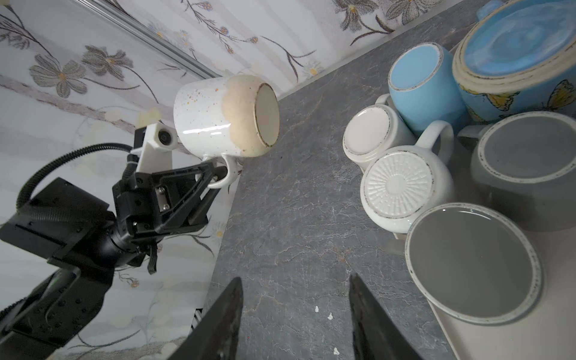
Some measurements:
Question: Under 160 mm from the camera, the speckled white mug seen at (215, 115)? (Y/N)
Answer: N

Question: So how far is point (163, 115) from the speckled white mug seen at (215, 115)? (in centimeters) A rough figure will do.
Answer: 57 cm

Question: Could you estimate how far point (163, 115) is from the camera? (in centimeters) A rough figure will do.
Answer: 65 cm

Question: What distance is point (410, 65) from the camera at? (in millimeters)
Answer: 236 mm

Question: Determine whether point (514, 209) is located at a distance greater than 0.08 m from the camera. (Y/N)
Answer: Y

